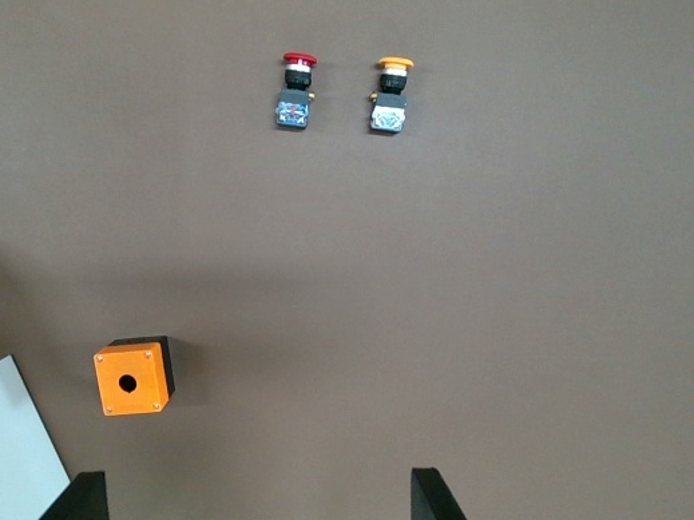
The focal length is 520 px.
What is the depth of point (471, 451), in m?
0.674
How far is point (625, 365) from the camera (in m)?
0.641
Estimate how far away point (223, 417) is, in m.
0.682
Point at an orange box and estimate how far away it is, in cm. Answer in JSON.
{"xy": [134, 365], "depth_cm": 60.6}
